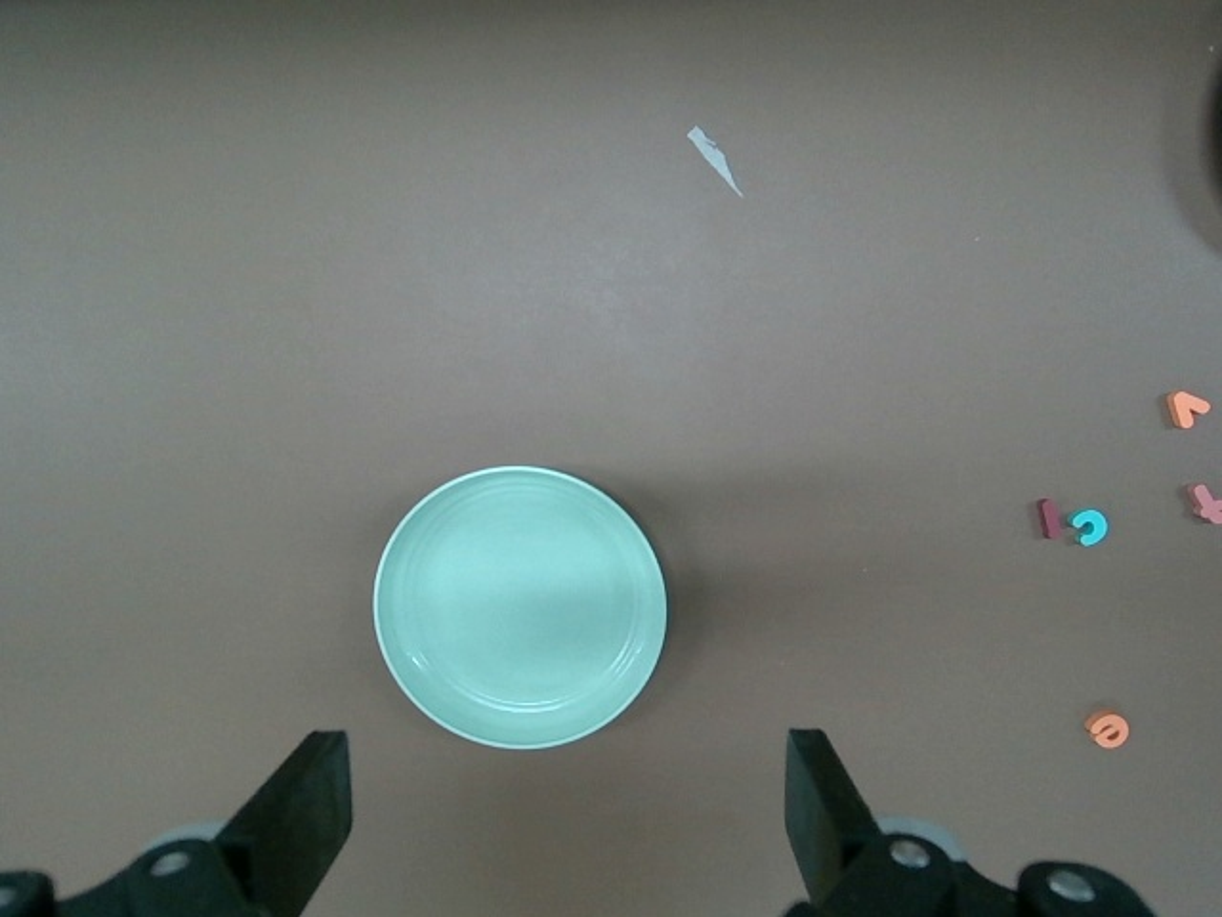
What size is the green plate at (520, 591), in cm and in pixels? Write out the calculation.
Actual size ≈ 19.6 cm
Edges: (375, 607), (665, 607)
Size in the image = 665 − 375 = 290 px
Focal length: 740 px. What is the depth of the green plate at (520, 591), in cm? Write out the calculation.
Distance from the camera = focal length × actual size ÷ size in the image = 740 × 19.6 ÷ 290 = 50.0 cm
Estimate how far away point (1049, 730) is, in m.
0.531
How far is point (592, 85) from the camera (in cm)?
48.5
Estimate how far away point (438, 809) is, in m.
0.541
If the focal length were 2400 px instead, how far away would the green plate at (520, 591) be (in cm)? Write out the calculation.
Distance from the camera = focal length × actual size ÷ size in the image = 2400 × 19.6 ÷ 290 = 162.2 cm
